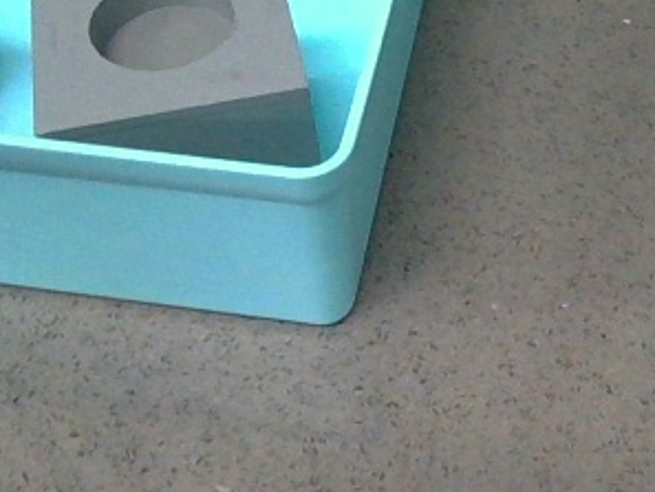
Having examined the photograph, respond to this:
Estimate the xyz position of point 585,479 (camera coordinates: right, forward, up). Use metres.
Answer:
(0.091, 0.295, -0.082)

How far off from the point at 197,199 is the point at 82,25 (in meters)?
0.093

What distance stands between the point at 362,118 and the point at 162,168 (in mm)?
61

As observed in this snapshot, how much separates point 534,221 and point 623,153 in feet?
0.188

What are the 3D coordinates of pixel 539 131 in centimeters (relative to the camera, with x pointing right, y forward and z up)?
(9.6, 39.6, 5.2)

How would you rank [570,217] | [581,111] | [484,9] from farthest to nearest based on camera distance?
1. [484,9]
2. [581,111]
3. [570,217]

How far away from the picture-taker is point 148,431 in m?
0.325

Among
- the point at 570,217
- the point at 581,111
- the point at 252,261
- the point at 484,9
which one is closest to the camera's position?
the point at 252,261

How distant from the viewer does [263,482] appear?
1.011 ft

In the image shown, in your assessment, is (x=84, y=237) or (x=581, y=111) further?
(x=581, y=111)

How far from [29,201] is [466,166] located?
17.9 cm

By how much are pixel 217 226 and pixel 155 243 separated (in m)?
0.030

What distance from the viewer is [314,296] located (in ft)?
1.057

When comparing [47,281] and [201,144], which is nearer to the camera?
[201,144]

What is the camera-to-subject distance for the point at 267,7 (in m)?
0.331

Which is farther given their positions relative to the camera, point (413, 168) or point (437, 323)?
point (413, 168)

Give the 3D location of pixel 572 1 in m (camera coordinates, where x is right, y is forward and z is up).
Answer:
(0.124, 0.447, 0.124)

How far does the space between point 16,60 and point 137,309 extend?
16.0 centimetres

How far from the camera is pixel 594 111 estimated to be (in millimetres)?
401

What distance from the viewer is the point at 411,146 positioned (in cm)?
39.6

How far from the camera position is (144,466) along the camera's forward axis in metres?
0.317

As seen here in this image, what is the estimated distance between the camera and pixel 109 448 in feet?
1.058

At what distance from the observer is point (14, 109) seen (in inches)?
16.82
